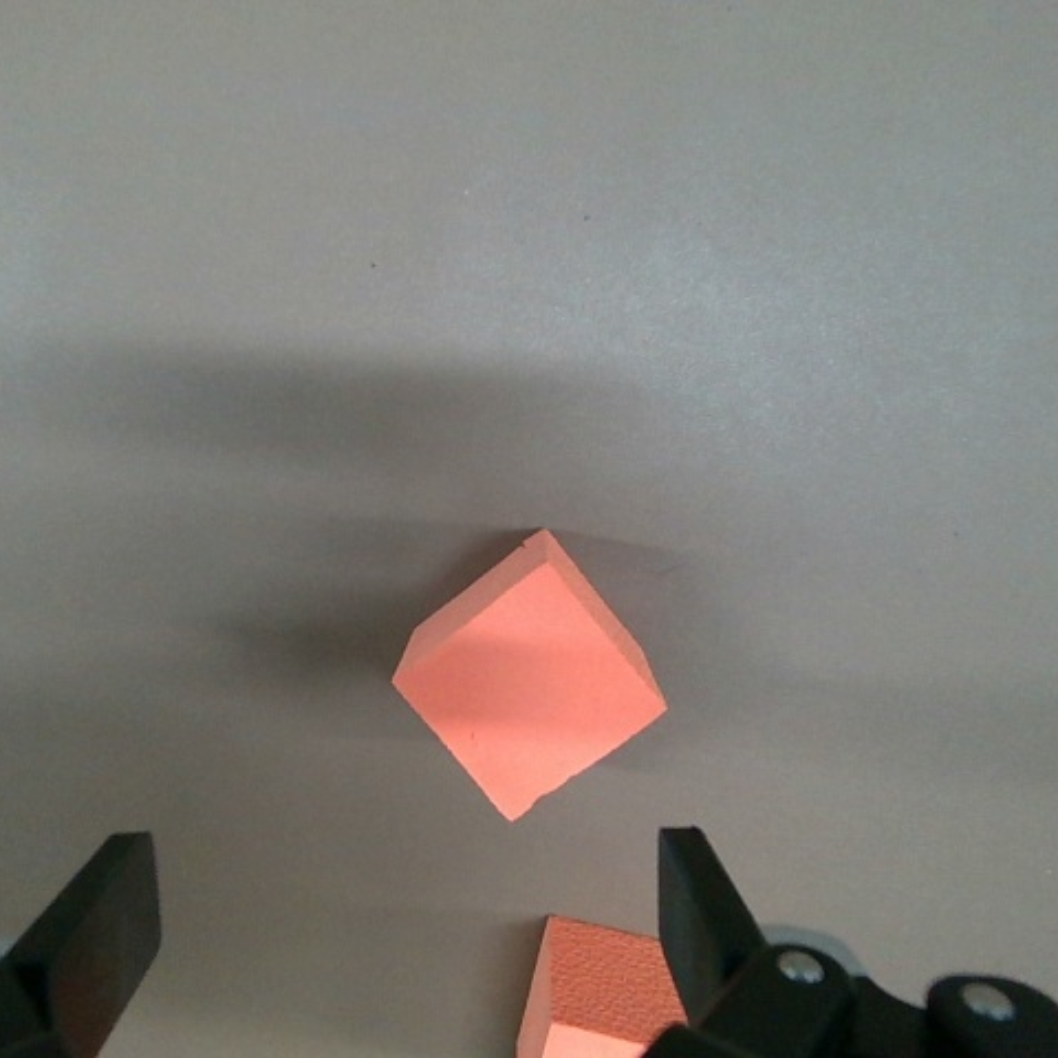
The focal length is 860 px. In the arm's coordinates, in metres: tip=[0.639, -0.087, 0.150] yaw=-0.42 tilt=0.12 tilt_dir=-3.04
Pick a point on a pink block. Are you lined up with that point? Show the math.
Pink block: at (527, 677)
Going straight down, the gripper lands at: (459, 674)
Error right in the image ≈ 0.020 m
Error up in the image ≈ -0.001 m
Image right, in the arm's axes = (cos(yaw), sin(yaw)) = (cos(-0.42), sin(-0.42)) = (0.913, -0.408)
Image up, in the arm's axes = (-sin(yaw), cos(yaw)) = (0.408, 0.913)
Move = error right × image right + error up × image up = 0.020 × (0.913, -0.408) + (-0.001) × (0.408, 0.913) = (0.018, -0.009) m
Goal = tip + move = (0.639, -0.087) + (0.018, -0.009) = (0.657, -0.096) m
Distance to move = √(0.018² + (-0.009)²) = 0.02012 m
Lined up (within 0.02 m)? 0.02012 ≥ 0.02, so no
